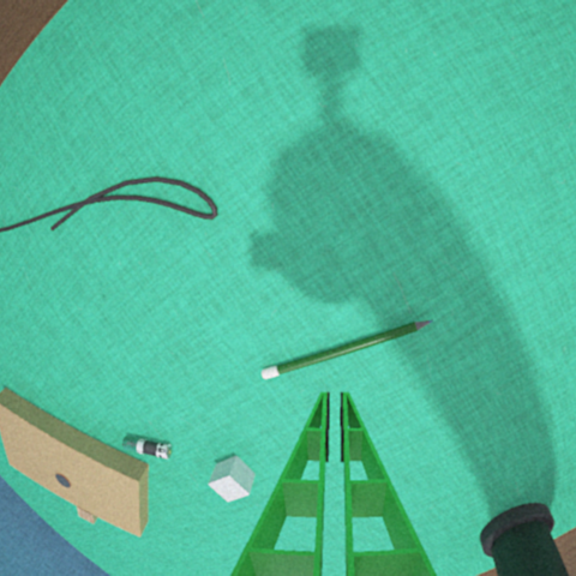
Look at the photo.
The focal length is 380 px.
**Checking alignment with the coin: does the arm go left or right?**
Left

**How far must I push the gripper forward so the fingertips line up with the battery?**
9.3cm

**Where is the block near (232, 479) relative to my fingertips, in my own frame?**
8.8cm to the left, 14.1cm down, 7.5cm forward

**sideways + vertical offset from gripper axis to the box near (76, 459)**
26.8cm to the left, 15.8cm down

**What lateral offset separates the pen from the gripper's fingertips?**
0.7cm to the right

